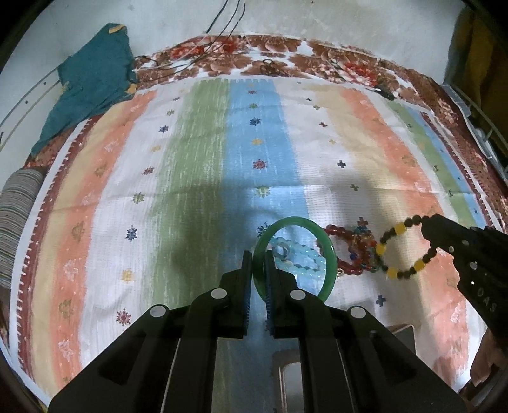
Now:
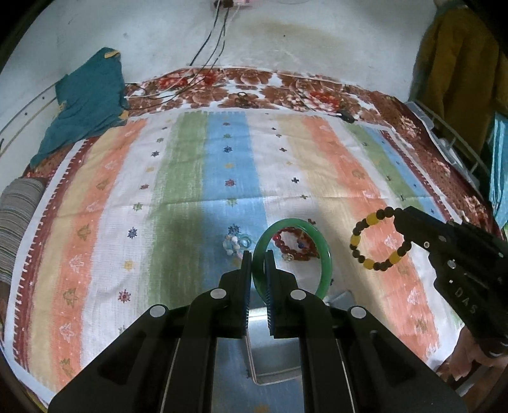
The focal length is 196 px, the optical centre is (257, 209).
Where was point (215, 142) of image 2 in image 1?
[239, 112]
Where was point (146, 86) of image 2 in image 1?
[157, 58]
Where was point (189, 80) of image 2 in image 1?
[206, 48]
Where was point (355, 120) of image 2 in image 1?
[394, 97]
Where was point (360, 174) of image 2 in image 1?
[410, 161]
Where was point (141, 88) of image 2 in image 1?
[152, 60]
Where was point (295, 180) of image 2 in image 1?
[342, 164]
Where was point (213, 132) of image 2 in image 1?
[236, 101]
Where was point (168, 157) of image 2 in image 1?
[180, 131]
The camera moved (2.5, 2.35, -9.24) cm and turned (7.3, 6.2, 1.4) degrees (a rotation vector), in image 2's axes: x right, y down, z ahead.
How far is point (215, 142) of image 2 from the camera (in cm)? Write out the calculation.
Match in image 1: (239, 112)
Lens distortion: too large to triangulate
Estimated depth: about 47.8 cm
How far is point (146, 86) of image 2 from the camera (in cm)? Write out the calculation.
Match in image 1: (157, 58)
Lens distortion: too large to triangulate
Estimated depth: about 64.6 cm
